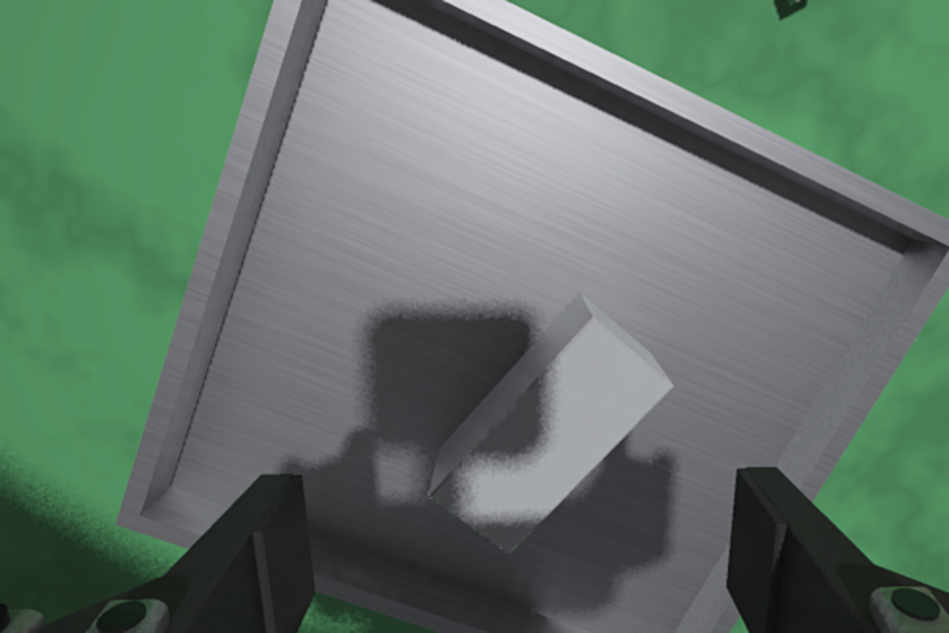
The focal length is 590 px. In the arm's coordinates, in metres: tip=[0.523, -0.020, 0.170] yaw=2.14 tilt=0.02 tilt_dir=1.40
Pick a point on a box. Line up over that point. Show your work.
Box: pixel (546, 425)
Spot straight below the gripper: (514, 359)
Offset right in the image ≈ 0.008 m
Offset up in the image ≈ -0.009 m
Image right, in the arm's axes = (cos(yaw), sin(yaw)) = (cos(2.14), sin(2.14)) = (-0.539, 0.842)
Image up, in the arm's axes = (-sin(yaw), cos(yaw)) = (-0.842, -0.539)
Move = offset right × image right + offset up × image up = 0.008 × (-0.539, 0.842) + (-0.009) × (-0.842, -0.539) = (0.003, 0.012) m
Target = tip + move = (0.523, -0.020) + (0.003, 0.012) = (0.526, -0.008) m
Length of the move = √(0.003² + 0.012²) = 0.012 m
Lined up to begin with (within 0.02 m)? 0.012 < 0.02, so yes
